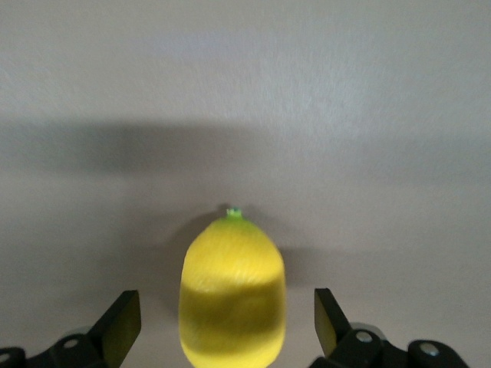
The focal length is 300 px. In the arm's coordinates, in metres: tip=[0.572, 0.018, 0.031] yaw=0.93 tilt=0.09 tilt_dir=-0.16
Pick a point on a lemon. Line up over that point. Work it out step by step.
Lemon: at (232, 297)
Spot straight below the gripper: (227, 293)
Offset right in the picture ≈ 0.004 m
Offset up in the picture ≈ 0.010 m
Picture right, in the arm's axes = (cos(yaw), sin(yaw)) = (cos(0.93), sin(0.93)) = (0.598, 0.802)
Picture up, in the arm's axes = (-sin(yaw), cos(yaw)) = (-0.802, 0.598)
Move = offset right · picture right + offset up · picture up = 0.004 · (0.598, 0.802) + 0.010 · (-0.802, 0.598) = (-0.006, 0.009) m
Goal = tip + move = (0.572, 0.018) + (-0.006, 0.009) = (0.566, 0.027) m
Distance to move = √((-0.006)² + 0.009²) = 0.011 m
Lined up to begin with (within 0.02 m)? 0.011 < 0.02, so yes
